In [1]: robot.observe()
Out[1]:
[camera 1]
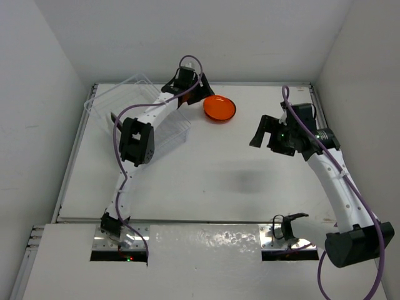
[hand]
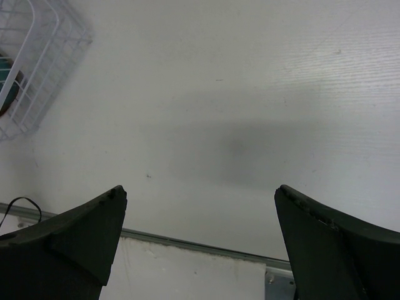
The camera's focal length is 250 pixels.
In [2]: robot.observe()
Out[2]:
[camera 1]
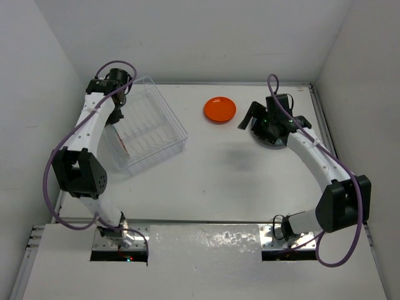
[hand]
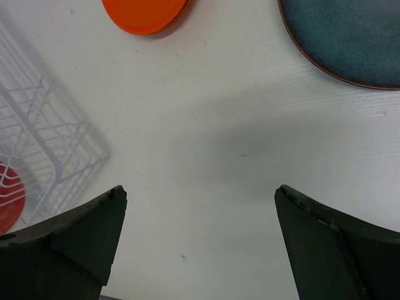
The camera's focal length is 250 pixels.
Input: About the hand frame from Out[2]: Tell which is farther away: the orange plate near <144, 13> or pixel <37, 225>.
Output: The orange plate near <144, 13>.
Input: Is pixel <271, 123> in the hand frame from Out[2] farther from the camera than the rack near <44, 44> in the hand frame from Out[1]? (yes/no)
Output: No.
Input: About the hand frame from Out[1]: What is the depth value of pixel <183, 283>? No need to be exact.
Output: 0.45 metres.
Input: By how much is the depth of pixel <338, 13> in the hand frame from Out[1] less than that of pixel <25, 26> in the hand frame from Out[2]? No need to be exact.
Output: 0.15 metres.
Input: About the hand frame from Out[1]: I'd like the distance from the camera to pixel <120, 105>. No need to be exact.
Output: 0.42 metres.
